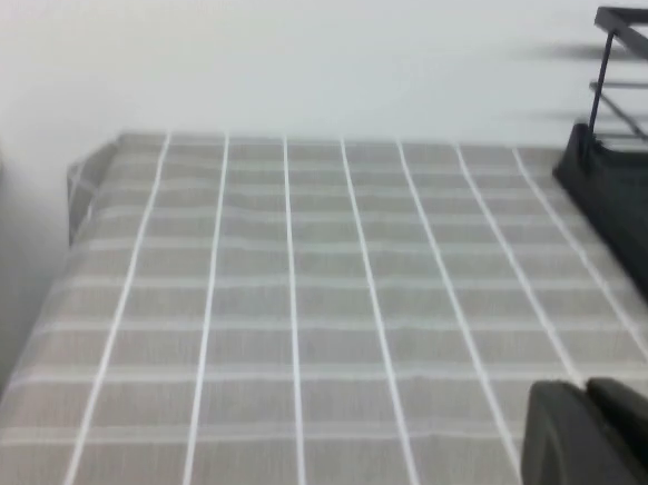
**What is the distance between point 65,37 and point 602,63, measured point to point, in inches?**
approximately 16.5 inches

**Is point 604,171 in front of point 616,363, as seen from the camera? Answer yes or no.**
no

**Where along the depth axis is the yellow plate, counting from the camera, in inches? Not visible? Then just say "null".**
null

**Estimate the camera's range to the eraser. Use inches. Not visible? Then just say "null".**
null

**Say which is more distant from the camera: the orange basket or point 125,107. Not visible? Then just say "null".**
null

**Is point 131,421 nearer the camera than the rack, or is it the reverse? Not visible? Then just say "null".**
point 131,421

